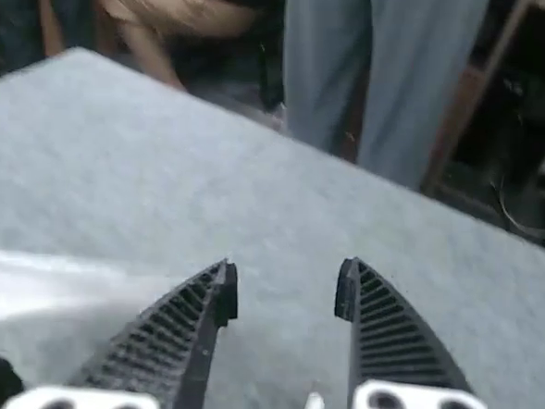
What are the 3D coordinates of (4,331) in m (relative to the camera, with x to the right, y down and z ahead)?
(-0.201, 0.095, 0.315)

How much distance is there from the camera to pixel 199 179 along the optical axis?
1.407 feet

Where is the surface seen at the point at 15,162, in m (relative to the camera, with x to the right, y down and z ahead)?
(-0.262, -0.043, 0.427)

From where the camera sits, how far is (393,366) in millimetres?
88

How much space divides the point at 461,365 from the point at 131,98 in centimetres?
44.5

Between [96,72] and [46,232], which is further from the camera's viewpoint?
[96,72]

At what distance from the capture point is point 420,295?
359 mm

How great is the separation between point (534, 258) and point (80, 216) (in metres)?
0.42

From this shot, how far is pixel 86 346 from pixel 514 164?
141.8 cm

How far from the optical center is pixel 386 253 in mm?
386

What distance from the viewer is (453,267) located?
0.38 meters

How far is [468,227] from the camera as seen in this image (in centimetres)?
41.3

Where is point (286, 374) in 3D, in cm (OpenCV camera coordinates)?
(1.0, 12.4, 30.9)

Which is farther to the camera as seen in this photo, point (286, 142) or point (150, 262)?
point (286, 142)

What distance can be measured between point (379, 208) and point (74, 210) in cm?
29.4

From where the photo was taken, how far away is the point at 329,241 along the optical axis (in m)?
0.39

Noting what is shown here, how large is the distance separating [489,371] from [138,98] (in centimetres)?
45.8

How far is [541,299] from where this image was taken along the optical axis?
36.5 cm

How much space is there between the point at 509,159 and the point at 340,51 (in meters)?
0.91

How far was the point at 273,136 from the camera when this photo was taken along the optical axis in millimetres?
484

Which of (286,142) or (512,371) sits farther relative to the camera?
(286,142)
